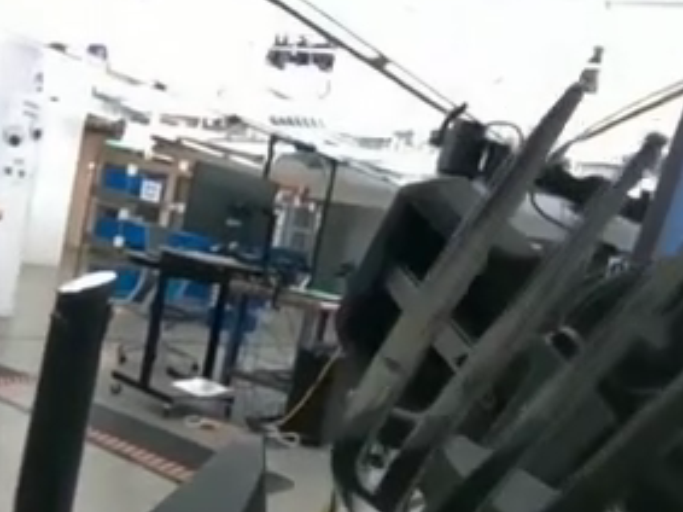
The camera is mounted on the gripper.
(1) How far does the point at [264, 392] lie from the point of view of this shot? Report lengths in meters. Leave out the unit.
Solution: 4.779
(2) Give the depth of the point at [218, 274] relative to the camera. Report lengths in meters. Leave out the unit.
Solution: 4.571
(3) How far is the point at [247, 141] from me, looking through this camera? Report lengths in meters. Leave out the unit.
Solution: 5.805
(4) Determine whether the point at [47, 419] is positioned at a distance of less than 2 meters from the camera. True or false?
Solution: true
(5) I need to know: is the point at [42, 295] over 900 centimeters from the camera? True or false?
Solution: false
